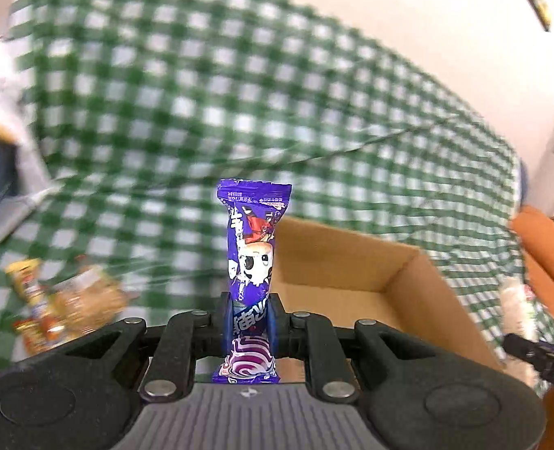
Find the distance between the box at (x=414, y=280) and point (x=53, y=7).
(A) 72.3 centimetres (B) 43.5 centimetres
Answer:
A
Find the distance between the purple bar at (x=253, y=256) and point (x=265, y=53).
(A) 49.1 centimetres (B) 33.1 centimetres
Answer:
A
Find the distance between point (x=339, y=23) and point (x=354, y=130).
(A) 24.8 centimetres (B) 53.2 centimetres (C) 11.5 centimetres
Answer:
A
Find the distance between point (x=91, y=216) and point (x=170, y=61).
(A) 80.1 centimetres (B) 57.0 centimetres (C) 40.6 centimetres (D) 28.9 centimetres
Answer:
D
